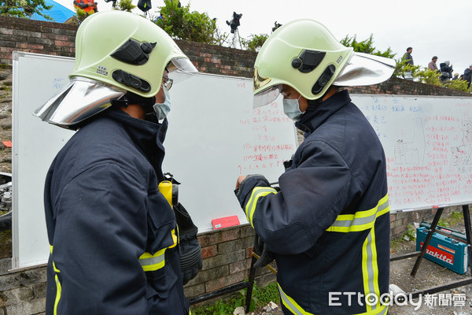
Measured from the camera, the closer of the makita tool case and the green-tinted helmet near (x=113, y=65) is the green-tinted helmet.
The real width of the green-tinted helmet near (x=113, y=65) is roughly 230 millimeters.
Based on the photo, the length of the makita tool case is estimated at 393 millimeters.
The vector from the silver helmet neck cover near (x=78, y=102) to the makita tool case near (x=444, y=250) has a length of 2302 millimeters.
